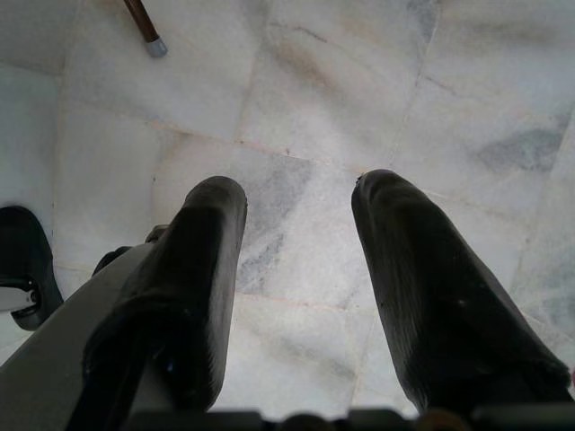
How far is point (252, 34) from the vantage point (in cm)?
60.2

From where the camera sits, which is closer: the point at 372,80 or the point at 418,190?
the point at 418,190

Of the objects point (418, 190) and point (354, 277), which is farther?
point (354, 277)

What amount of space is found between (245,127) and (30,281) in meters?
0.406

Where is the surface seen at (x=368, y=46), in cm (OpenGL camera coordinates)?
(14.1, 28.8, -63.2)

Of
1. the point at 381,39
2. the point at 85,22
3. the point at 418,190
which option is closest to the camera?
the point at 418,190

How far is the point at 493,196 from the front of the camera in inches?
27.55

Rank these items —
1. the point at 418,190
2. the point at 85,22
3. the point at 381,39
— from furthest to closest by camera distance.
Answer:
the point at 381,39
the point at 85,22
the point at 418,190

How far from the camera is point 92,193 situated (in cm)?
58.7

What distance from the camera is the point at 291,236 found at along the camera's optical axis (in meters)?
0.650

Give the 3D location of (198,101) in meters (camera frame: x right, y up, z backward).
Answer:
(-0.147, 0.181, -0.597)

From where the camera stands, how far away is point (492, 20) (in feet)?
2.173

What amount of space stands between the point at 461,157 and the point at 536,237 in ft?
0.775

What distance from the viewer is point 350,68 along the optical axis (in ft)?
2.070

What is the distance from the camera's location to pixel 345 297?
2.221ft

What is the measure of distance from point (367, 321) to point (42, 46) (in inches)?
28.02

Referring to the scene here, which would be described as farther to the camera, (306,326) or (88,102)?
(306,326)

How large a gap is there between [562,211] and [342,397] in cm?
57.3

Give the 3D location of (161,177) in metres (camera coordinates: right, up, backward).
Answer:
(-0.210, 0.056, -0.603)

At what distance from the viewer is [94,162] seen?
58.1 cm

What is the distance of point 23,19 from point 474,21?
74.5cm

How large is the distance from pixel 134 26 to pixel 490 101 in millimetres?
634

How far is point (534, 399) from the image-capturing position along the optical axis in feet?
0.200
